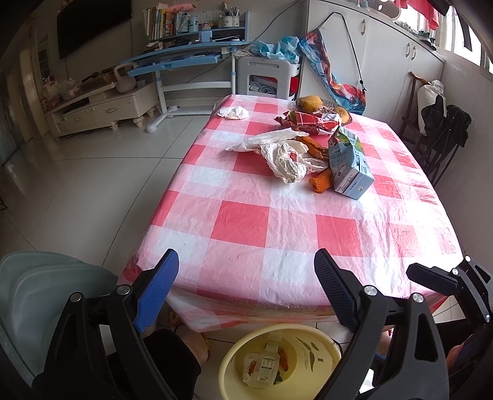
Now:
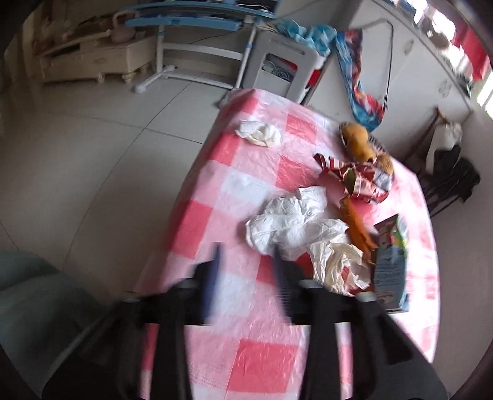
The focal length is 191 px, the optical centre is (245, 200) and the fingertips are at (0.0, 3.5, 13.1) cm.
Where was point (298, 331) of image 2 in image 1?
[267, 197]
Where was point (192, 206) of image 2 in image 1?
[194, 145]
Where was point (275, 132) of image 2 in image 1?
[243, 110]
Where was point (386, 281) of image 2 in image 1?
[338, 162]
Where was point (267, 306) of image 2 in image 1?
[241, 182]
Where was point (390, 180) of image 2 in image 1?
[340, 117]
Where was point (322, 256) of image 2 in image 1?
[268, 149]
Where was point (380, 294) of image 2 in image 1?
[336, 170]
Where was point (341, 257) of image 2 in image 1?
[284, 145]
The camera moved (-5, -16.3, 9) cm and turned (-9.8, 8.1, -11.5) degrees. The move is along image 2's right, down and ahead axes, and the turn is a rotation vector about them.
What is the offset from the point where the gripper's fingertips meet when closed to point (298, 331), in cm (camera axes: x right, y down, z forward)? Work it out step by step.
Match in image 1: (267, 197)
Lens distortion: too large to triangulate
Estimated depth ≈ 14.1 cm
Right of the camera ≈ 4.9 cm
Down from the camera ≈ 12.2 cm
From the fingertips = (right, down, depth) − fingertips = (4.9, 12.2, 14.1) − (0.0, 3.5, 13.1) = (4.9, 8.7, 1.0) cm
Would closing now pinch that exact spot? no
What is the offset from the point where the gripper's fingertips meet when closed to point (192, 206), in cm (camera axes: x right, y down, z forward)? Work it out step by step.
Match in image 1: (194, 145)
Lens distortion: small
Corrected for the turn = (194, 145) rotated by (9.8, -8.1, 11.5) degrees = (176, 90)
Parallax in y = 90 − 206 = -116 px
Pixels from centre = 90 − 200 = -110 px
Depth = (focal length × move down − pixels from centre × move ahead) ÷ parallax = (191 × (-16.3) − (-110) × 9) ÷ (-116) = (-3113.3 − (-990)) ÷ (-116) = -2123.3 ÷ (-116) = 18.3 cm
Right of the camera = (x − centre x) × depth ÷ focal length = (192 − 245) × 18.3 ÷ 191 = -5.1 cm
Down from the camera = (y − centre y) × depth ÷ focal length = (206 − 200) × 18.3 ÷ 191 = 0.6 cm
From the fingertips = (right, down, depth) − fingertips = (-5.1, 0.6, 18.3) − (0.0, 3.5, 13.1) = (-5.1, -2.9, 5.2) cm
Would closing now pinch that exact spot? no
